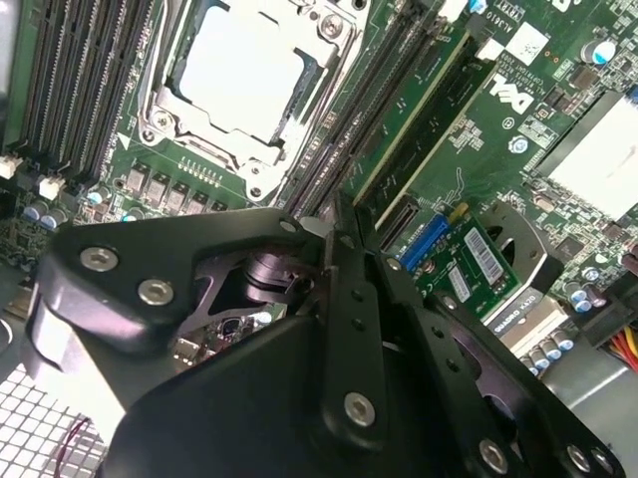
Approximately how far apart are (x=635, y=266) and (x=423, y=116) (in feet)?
0.45

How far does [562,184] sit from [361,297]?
0.13 m

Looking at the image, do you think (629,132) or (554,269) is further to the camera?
(629,132)

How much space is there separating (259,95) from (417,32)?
6.8 centimetres

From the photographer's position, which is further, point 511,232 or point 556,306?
point 556,306

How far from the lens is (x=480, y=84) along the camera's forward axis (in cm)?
13.8

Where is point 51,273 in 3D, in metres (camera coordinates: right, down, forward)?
(-0.046, 0.006, 0.068)

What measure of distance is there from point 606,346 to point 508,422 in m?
0.15

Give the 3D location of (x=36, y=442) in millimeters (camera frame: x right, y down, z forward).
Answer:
(-241, 177, 335)

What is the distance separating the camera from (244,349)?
0.07m

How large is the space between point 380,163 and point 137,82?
0.368 feet

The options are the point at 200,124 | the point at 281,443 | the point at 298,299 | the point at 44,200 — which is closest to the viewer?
the point at 281,443

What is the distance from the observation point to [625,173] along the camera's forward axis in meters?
0.17

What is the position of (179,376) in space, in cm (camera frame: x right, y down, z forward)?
(-2.3, 2.3, 6.4)

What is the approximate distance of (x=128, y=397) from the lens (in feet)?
0.21

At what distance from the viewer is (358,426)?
0.06 metres

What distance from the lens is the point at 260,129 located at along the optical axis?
0.572 feet

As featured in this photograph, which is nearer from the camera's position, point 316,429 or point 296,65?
point 316,429

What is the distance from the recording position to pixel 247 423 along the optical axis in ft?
0.20

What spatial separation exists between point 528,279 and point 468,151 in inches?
2.86

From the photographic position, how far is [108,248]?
7.7 centimetres

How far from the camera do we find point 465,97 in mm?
145

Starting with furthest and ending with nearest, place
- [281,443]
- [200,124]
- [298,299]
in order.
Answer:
[200,124]
[298,299]
[281,443]
